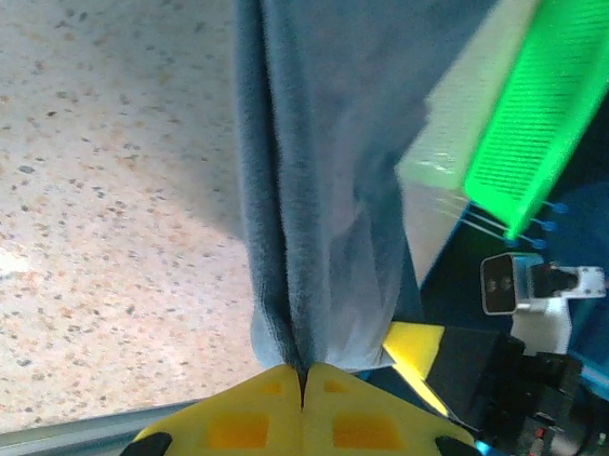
<question>Next, the distance between the basket at [556, 83] and pixel [503, 431]. Report lengths in meters. Roughly is fine. Reply in plain English.</question>
<answer>The distance of the basket at [556, 83] from pixel [503, 431] is about 0.44 metres.</answer>
<question>What's the camera depth reading for the basket at [556, 83]? Report lengths in meters. Roughly is fine. Reply in plain English.</question>
<answer>The basket at [556, 83] appears at a camera distance of 0.51 metres.</answer>
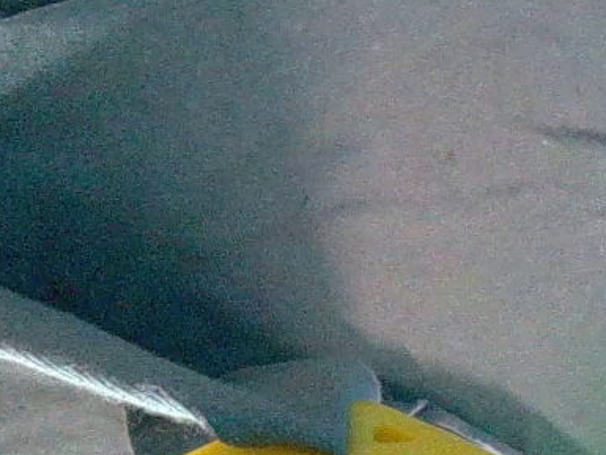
<question>Next, the distance between the t-shirt at [350, 115] and pixel [219, 2]. Report lengths in meters. Roughly is fine. Reply in plain English.</question>
<answer>The distance of the t-shirt at [350, 115] from pixel [219, 2] is about 0.07 metres.</answer>
<question>What's the camera depth reading for the t-shirt at [350, 115]? Report lengths in meters. Roughly is fine. Reply in plain English.</question>
<answer>The t-shirt at [350, 115] appears at a camera distance of 0.26 metres.</answer>
